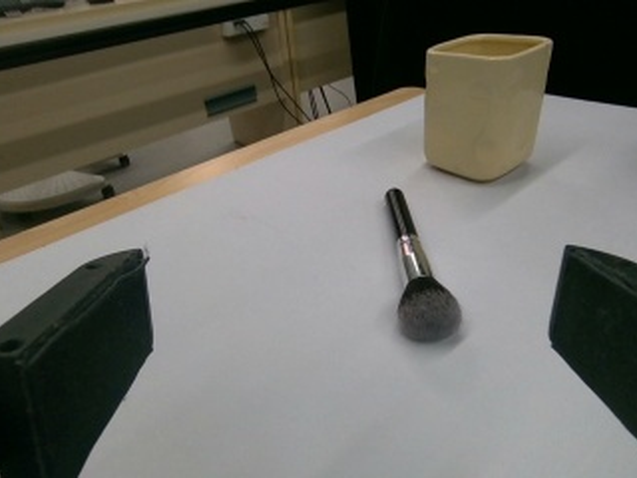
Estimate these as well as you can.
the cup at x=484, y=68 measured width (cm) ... 9.8
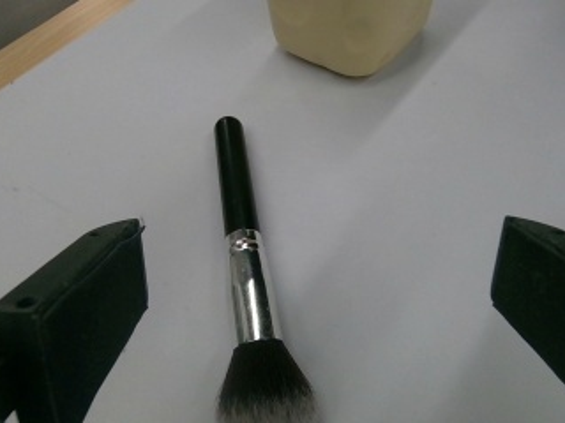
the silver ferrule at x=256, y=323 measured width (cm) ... 1.6
